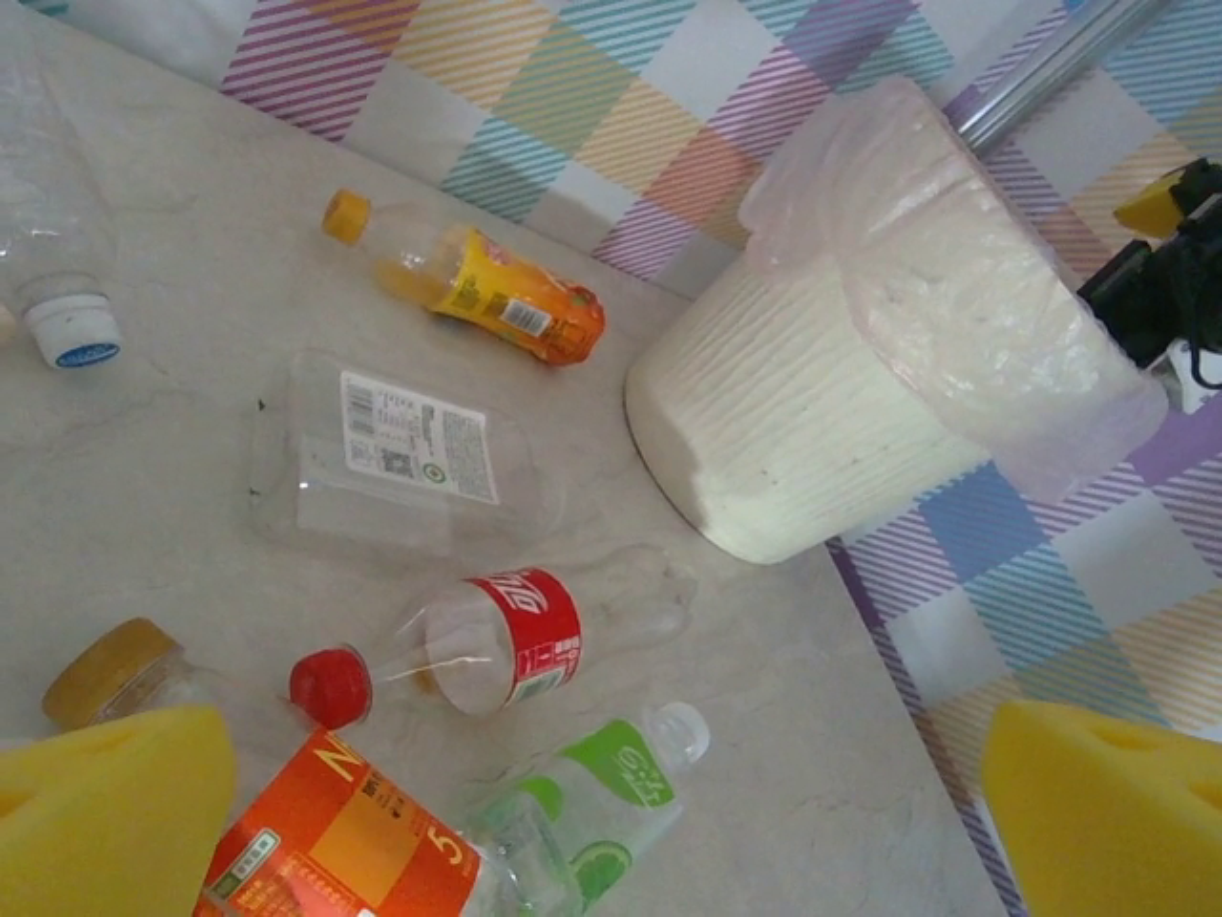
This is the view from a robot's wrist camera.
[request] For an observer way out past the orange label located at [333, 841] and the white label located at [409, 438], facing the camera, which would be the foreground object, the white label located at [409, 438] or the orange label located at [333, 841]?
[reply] the white label
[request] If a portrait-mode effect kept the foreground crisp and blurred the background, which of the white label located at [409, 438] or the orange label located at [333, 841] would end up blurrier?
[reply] the white label
